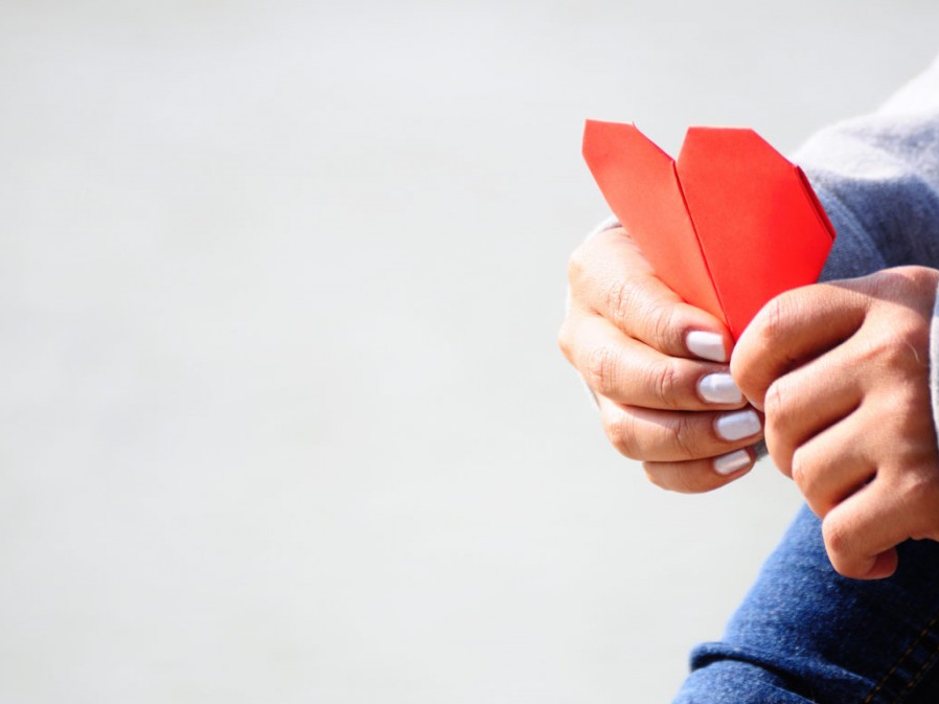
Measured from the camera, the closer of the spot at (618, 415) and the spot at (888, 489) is the spot at (888, 489).
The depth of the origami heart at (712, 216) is 0.44 m.
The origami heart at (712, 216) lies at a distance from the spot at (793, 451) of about 0.07 m.
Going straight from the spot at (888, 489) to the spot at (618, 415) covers 0.11 m.
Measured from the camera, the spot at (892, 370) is 0.41 m away.
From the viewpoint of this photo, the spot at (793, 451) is 0.43 m away.
